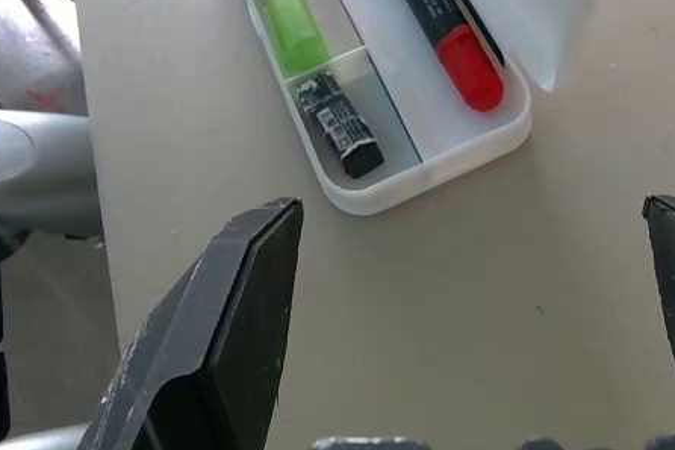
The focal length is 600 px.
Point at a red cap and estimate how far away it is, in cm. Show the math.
Pixel: (469, 67)
Endpoints: (450, 34), (492, 107)
Apparent span = sqrt((492 - 450)**2 + (107 - 34)**2) = 84 px
Real span ~ 3.5 cm
Depth = focal length * real span / apparent span = 600 * 3.5 / 84 = 25.0 cm
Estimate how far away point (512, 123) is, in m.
0.223
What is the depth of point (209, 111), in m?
0.259
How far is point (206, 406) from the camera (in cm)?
7.9
